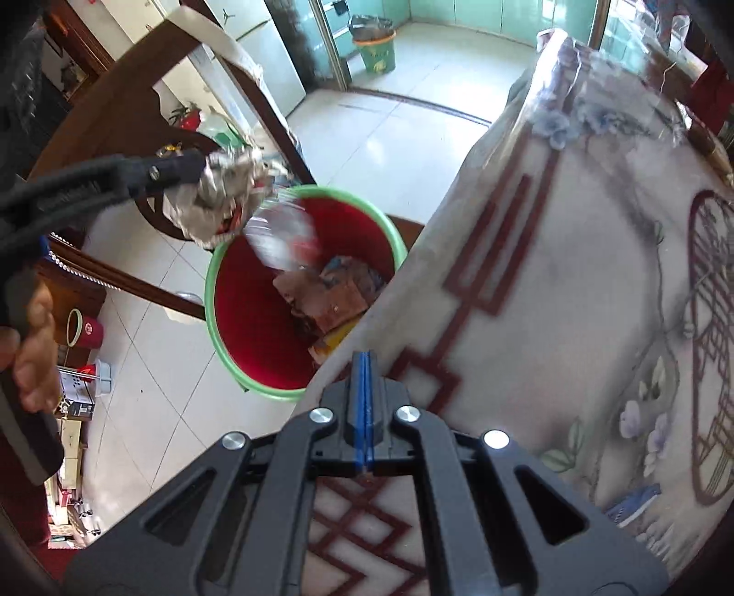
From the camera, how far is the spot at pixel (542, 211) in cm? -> ~17.9 cm
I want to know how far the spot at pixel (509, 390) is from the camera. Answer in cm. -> ~14.9 cm
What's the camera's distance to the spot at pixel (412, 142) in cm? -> ~115.6 cm
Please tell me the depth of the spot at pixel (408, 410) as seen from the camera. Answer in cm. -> ~8.0 cm
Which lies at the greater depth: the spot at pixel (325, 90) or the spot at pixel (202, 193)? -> the spot at pixel (325, 90)
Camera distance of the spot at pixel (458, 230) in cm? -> ~18.8 cm
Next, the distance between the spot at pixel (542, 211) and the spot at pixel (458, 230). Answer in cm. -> ~7.2 cm
